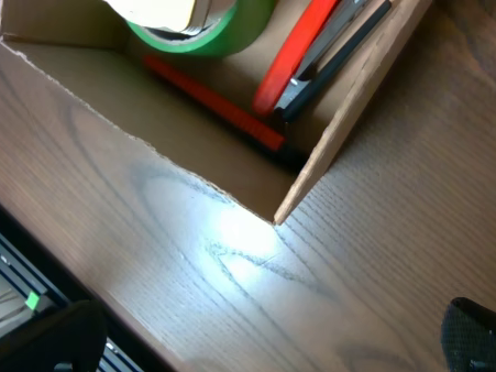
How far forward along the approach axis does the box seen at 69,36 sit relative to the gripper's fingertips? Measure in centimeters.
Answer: 18.2 cm along the approach axis.
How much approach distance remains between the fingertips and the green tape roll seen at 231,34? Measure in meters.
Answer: 0.162 m.
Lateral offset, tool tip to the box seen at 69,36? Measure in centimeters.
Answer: Around 13.3 cm left.
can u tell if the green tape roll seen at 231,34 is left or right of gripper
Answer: I'd say left.
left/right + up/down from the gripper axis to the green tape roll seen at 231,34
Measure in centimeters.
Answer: Move the gripper 2.4 cm left and 7.1 cm up.
